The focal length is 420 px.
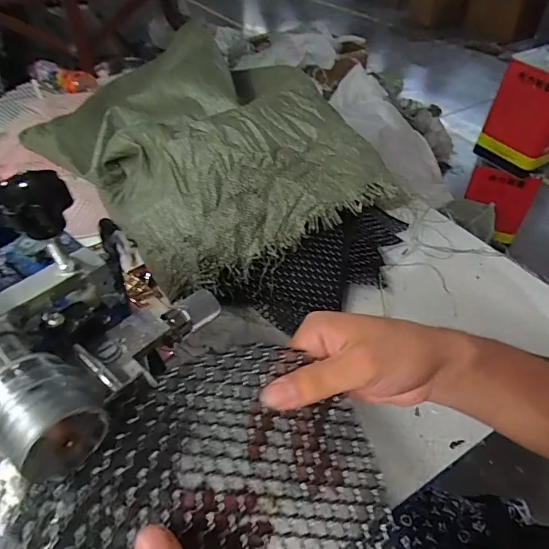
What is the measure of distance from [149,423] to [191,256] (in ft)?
1.051

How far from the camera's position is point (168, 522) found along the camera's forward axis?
0.655 feet

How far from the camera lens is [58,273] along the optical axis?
0.255 m

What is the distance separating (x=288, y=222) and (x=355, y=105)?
3.662 ft

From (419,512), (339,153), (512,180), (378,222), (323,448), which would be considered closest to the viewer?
(323,448)

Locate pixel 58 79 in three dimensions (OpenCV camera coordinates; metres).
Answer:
(-0.499, -0.450, 0.976)

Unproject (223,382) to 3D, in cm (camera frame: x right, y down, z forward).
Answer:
(-3.0, 6.2, 24.3)

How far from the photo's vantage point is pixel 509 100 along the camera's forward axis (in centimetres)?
144.5

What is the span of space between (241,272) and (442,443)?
29.2 centimetres

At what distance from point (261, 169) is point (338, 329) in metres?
0.336

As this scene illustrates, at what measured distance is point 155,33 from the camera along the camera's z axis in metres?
1.826

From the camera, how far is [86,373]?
0.238 meters

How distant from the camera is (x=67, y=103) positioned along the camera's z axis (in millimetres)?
939

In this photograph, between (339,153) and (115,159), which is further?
(115,159)

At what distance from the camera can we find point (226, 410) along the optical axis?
0.784 ft

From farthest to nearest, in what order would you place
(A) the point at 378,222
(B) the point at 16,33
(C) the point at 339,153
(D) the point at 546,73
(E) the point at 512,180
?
(E) the point at 512,180, (D) the point at 546,73, (B) the point at 16,33, (A) the point at 378,222, (C) the point at 339,153

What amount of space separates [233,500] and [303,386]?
7.0cm

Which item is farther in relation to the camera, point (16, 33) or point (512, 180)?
point (512, 180)

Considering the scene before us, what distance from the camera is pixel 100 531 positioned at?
0.188 metres

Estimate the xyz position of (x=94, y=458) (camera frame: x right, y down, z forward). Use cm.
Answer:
(-8.8, 9.0, 20.5)

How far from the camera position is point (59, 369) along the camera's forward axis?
7.98 inches

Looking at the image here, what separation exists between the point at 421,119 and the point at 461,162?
0.674m

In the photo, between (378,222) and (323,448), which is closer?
(323,448)
